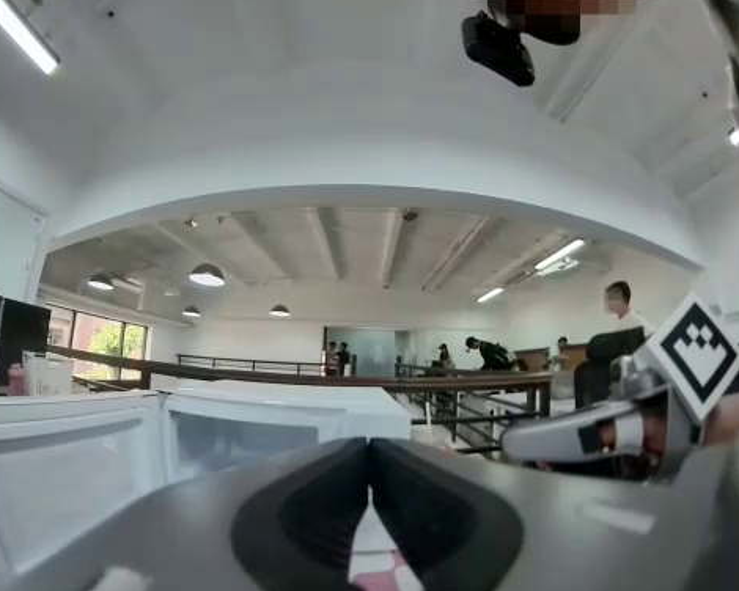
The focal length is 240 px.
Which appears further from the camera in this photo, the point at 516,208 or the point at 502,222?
the point at 502,222

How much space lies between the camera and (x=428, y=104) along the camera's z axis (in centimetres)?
168.2

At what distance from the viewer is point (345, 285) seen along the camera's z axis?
584.9 cm

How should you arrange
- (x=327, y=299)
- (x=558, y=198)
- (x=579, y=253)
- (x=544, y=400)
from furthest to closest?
(x=327, y=299)
(x=579, y=253)
(x=558, y=198)
(x=544, y=400)

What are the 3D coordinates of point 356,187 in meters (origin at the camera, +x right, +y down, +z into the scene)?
(-0.081, -0.686, 1.455)

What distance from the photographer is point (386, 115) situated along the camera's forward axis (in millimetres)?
1625

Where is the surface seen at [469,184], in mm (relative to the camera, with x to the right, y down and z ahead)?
(663, -748, 1473)

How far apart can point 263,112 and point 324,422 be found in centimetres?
231.4

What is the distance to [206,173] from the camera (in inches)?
58.19

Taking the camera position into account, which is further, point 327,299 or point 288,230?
point 327,299

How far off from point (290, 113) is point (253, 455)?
2.214 meters

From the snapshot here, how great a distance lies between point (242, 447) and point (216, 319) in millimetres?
6053

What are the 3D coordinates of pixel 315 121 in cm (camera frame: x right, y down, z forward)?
(-39.8, -133.3, 159.4)

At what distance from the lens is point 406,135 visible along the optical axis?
157.3 centimetres

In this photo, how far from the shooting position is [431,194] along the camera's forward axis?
147.4cm

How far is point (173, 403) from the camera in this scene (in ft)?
1.045

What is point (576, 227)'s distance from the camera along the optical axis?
1.570 m

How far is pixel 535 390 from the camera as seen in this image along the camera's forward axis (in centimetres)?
127.2

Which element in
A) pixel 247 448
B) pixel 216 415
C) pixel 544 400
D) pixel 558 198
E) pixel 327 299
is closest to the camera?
pixel 216 415

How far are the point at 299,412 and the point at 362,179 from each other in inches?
56.82

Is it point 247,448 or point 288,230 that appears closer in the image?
point 247,448

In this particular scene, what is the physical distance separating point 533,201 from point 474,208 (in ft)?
1.480

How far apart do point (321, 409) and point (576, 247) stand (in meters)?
4.441
